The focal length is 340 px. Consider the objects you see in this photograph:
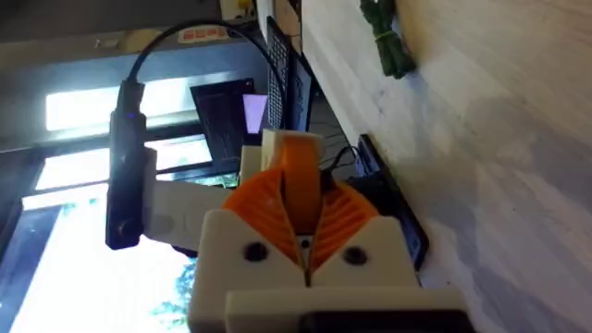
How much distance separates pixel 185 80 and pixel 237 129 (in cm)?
134.9

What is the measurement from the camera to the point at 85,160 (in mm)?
3357

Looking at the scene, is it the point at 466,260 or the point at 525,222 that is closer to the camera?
the point at 525,222

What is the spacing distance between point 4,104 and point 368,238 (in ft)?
12.413

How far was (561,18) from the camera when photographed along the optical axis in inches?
7.16

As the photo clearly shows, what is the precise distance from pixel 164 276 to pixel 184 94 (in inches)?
65.42

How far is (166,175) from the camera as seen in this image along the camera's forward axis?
3.338m

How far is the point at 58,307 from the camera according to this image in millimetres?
2708

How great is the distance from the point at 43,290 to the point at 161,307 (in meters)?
0.950

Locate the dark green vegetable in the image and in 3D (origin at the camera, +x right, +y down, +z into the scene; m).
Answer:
(388,42), at (0.091, -0.123, 0.348)

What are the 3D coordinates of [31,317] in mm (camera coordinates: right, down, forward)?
(-2091, 1221, 2637)

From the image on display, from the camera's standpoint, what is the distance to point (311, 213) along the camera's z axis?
0.178 meters

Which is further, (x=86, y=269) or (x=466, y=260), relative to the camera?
(x=86, y=269)

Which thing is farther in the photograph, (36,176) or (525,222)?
(36,176)

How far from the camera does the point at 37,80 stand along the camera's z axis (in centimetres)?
275.5

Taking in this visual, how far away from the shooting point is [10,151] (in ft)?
10.424

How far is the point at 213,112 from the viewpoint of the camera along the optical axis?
75.36 inches

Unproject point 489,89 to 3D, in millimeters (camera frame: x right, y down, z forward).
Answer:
(136, -52, 242)
